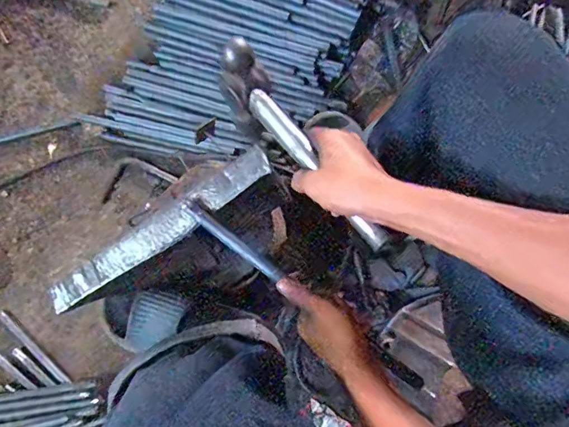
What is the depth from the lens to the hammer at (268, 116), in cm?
46.3
